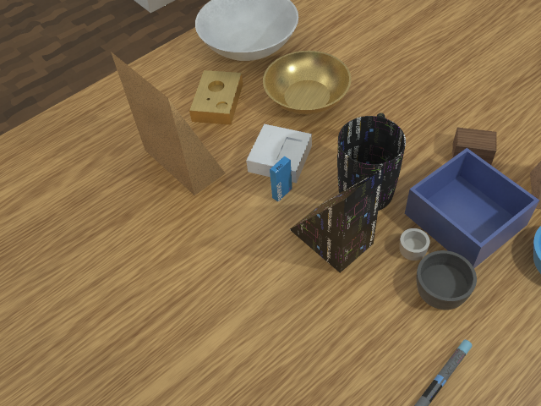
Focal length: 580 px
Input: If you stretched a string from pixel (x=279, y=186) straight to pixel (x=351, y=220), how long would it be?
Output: 14 cm
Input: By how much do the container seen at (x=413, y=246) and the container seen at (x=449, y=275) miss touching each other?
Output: 1 cm
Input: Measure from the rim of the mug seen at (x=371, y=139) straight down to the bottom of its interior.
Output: 9 cm
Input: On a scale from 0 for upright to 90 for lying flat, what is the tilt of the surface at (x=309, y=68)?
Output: 43°
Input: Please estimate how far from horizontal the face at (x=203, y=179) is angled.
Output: 90°
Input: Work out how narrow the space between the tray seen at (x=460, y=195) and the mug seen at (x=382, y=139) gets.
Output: 2 cm
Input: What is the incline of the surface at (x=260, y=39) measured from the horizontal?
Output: 0°
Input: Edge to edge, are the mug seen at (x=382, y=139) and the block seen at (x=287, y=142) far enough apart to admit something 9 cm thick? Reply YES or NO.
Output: NO
